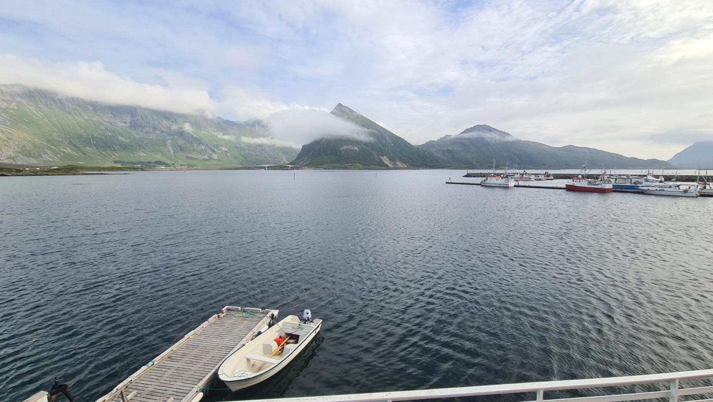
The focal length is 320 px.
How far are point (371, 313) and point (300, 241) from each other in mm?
30540

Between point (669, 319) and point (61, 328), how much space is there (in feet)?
188

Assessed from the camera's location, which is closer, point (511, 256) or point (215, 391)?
point (215, 391)

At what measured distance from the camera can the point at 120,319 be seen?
103 ft

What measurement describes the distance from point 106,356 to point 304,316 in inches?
624

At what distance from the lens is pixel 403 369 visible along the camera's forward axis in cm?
2421

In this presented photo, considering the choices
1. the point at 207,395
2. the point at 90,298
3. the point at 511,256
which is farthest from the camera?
the point at 511,256

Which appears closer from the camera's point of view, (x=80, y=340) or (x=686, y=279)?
(x=80, y=340)

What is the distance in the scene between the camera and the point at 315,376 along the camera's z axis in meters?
23.9

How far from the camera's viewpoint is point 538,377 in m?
22.9

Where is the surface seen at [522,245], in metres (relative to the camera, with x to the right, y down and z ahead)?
(29.82, 8.03, 56.50)

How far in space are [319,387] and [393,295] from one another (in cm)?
1580

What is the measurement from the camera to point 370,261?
1930 inches

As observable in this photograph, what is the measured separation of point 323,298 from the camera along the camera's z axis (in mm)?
36592

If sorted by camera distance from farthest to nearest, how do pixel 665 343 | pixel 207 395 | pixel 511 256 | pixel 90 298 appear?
1. pixel 511 256
2. pixel 90 298
3. pixel 665 343
4. pixel 207 395

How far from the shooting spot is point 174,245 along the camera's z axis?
57.2 metres

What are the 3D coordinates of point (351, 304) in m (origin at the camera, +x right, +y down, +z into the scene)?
(-0.53, 11.40, 34.95)

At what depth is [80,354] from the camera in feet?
86.4

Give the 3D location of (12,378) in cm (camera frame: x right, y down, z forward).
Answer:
(-2494, 1289, 2360)

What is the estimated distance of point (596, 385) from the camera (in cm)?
851

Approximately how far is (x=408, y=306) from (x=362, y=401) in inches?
1060

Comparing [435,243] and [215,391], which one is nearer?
[215,391]

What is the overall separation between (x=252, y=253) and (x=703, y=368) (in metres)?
52.5
